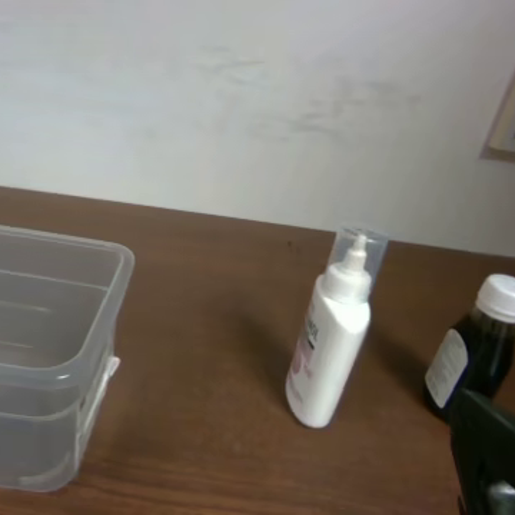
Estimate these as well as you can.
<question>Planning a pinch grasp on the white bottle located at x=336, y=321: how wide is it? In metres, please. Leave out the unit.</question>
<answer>0.037</answer>
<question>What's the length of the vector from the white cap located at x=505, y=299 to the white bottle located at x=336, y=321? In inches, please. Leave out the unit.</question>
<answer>4.7</answer>
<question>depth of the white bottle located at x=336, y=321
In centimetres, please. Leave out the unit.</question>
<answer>28.1</answer>
